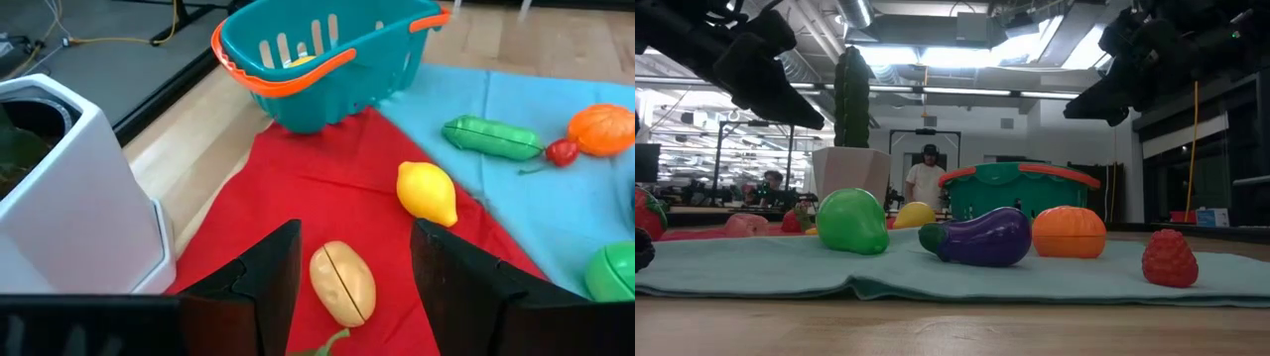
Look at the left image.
What does the potato at (341, 281) measure lengthwise? No need to be exact.
5 centimeters
What's the actual width across the potato at (341, 281)? No need to be exact.
4 centimeters
what depth is the potato at (341, 281) at
No need to be exact.
20 centimeters
